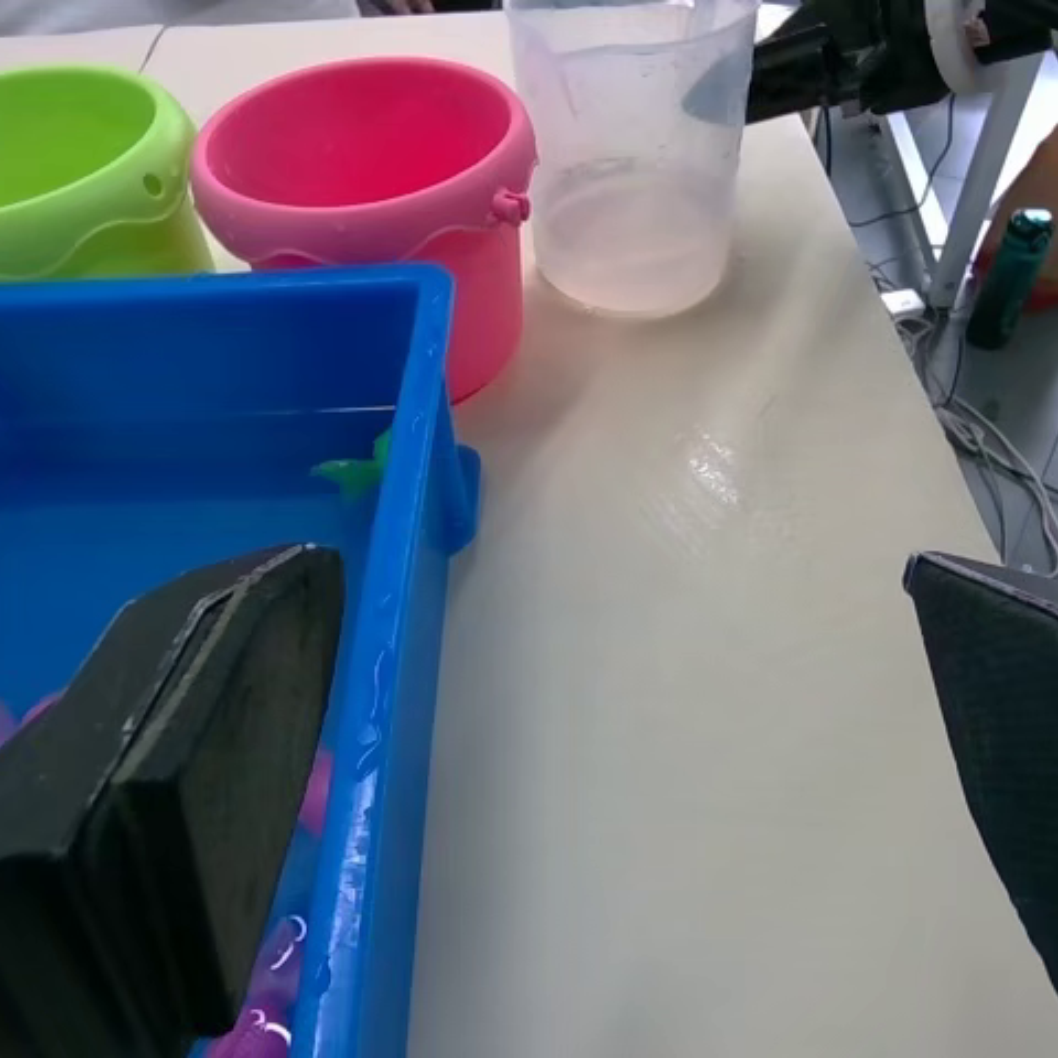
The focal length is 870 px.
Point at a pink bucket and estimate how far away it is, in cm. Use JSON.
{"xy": [362, 159], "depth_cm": 35.4}
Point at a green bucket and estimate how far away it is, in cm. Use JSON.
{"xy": [27, 208], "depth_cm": 27.6}
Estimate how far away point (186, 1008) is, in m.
0.063
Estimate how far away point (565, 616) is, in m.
0.282
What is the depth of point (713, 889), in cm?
22.3
